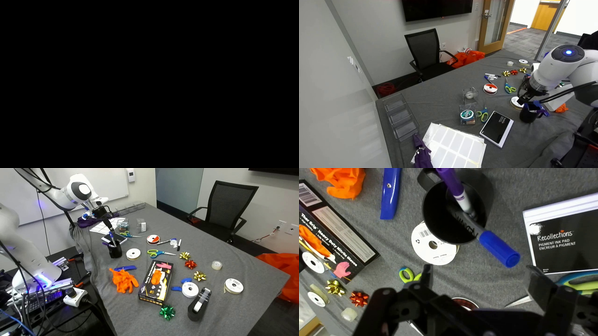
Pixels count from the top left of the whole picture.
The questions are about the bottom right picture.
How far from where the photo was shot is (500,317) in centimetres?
9.0

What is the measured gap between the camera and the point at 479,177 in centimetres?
22.2

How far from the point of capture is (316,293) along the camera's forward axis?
70.7 cm

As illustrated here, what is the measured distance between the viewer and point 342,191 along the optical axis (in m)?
0.346

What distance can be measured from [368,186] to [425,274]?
30.6 cm

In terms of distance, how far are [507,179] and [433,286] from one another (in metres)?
0.307

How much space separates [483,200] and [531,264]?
189 millimetres

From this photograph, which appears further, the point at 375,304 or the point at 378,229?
the point at 378,229

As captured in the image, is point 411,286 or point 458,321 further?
point 411,286

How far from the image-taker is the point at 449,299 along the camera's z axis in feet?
0.314

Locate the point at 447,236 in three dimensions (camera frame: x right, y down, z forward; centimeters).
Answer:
(-0.3, -2.2, 23.8)

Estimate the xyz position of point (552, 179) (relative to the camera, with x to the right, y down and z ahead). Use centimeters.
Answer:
(14.3, -10.2, 23.7)

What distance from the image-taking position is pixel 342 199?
40.1 centimetres

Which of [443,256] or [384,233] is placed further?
[384,233]

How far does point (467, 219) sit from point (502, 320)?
0.144m

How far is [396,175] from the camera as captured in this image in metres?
0.312

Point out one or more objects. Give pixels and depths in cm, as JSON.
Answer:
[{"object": "white ribbon spool", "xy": [425, 245], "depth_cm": 36.5}, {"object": "squat black mug", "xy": [437, 212], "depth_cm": 24.5}, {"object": "purple-capped marker", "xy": [452, 182], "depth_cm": 16.1}, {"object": "blue cap", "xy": [497, 247], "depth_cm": 15.8}]

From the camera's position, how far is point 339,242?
40.2 cm
